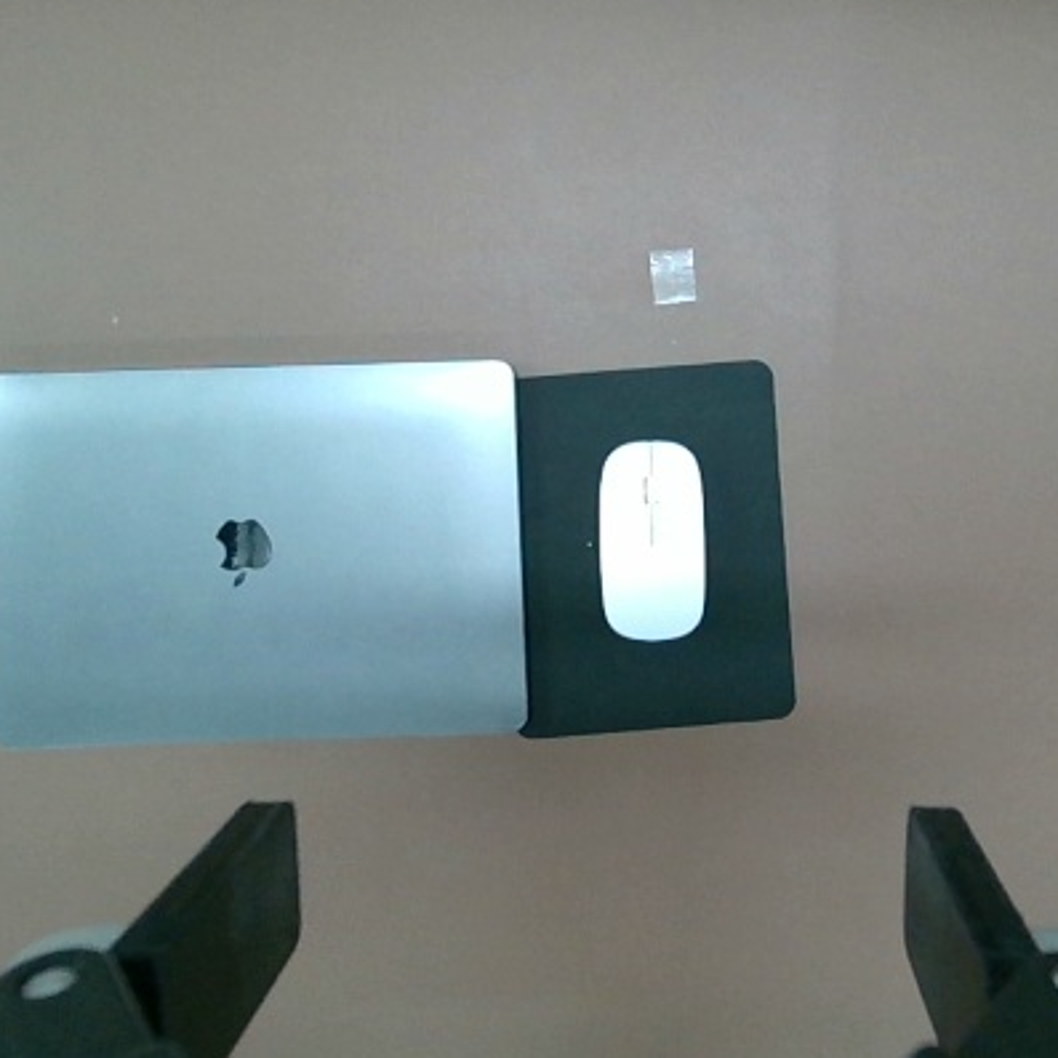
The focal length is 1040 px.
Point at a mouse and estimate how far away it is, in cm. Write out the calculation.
Location: (654, 539)
Opposite edges: (651, 441), (651, 640)
Size in the image = 640 - 441 = 199 px
Real size ≈ 11.4 cm
Depth = focal length × real size / size in the image = 1040 × 11.4 / 199 = 59.6 cm
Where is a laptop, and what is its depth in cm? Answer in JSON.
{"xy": [249, 550], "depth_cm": 57.2}
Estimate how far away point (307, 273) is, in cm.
57.9
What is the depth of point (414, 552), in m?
0.57
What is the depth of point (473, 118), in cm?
57.7
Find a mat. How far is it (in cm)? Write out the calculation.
Location: (728, 670)
Opposite edges: (634, 371), (659, 727)
Size in the image = √((659 - 634)² + (727 - 371)²) = 357 px
Real size ≈ 20.4 cm
Depth = focal length × real size / size in the image = 1040 × 20.4 / 357 = 59.4 cm
